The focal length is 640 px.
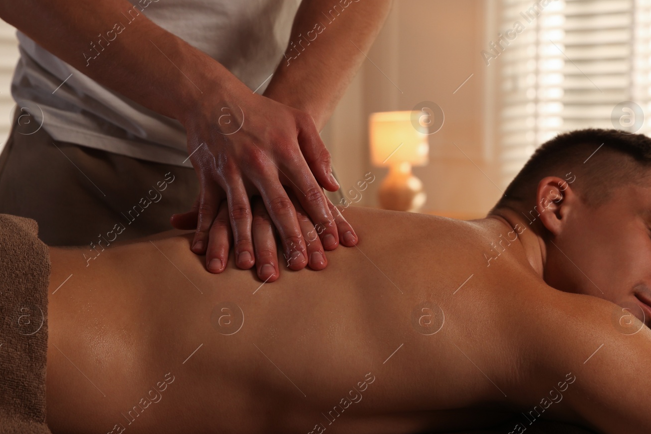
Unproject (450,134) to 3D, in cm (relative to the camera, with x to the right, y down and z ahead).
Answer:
(70, -46, 356)

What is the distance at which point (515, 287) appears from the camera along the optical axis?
0.91 meters

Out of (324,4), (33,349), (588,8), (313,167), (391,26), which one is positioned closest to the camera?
(33,349)

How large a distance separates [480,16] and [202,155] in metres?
2.86

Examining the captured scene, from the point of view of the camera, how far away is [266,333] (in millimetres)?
864

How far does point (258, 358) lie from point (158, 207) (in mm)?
569

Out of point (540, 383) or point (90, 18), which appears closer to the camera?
point (540, 383)

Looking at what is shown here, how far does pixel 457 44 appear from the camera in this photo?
3547mm

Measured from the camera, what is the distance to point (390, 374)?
874mm

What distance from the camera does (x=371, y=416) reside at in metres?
0.92

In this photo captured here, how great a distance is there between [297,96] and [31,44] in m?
0.61

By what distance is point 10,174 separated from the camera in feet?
4.25

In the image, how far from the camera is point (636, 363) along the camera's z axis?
835mm

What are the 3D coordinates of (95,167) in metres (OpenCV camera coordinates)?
(-0.46, -0.10, 1.28)

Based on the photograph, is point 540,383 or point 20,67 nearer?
point 540,383

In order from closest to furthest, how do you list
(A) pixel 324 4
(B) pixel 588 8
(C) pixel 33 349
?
(C) pixel 33 349, (A) pixel 324 4, (B) pixel 588 8

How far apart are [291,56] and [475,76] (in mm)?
2473

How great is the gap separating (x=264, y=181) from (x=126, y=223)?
0.47 m

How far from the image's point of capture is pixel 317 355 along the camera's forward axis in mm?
862

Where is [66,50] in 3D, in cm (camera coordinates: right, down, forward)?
(-43, -28, 107)

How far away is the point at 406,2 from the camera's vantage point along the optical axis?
3710 millimetres

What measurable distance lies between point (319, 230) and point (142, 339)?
11.5 inches

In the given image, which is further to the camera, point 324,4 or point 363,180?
point 363,180
